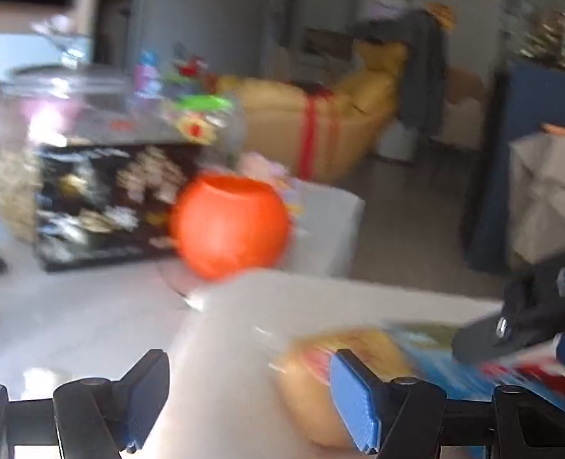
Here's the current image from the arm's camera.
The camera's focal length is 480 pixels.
Question: depth of the bread at (313, 384)
[inches] Tell me briefly.
Answer: Somewhere near 9 inches.

Question: how far between the orange pot at (230, 225) and the point at (479, 371)
[inches] Tell me briefly.
Answer: roughly 15 inches

Question: Tell which is farther away: the point at (479, 371) or the orange pot at (230, 225). Tell me briefly.
Answer: The orange pot at (230, 225) is further.

